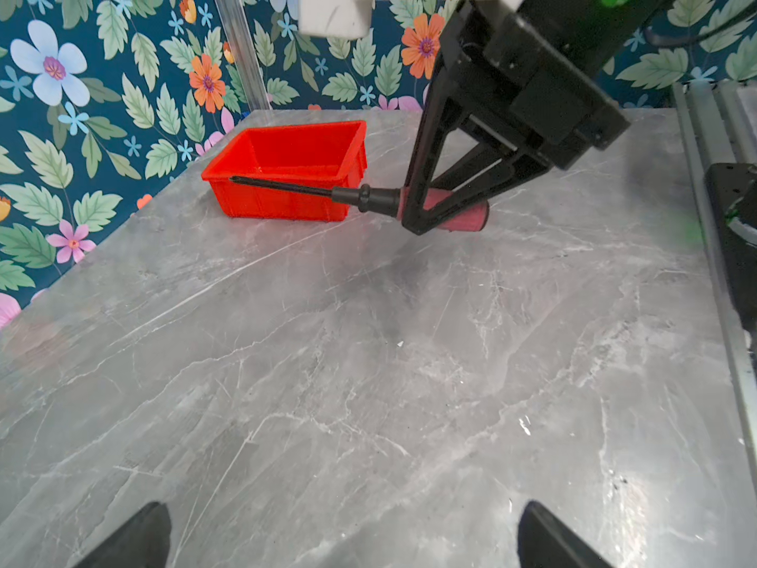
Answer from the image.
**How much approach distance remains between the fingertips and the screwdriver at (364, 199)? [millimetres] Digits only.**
175

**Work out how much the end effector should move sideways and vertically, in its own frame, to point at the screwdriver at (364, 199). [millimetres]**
6 to the right, 47 up

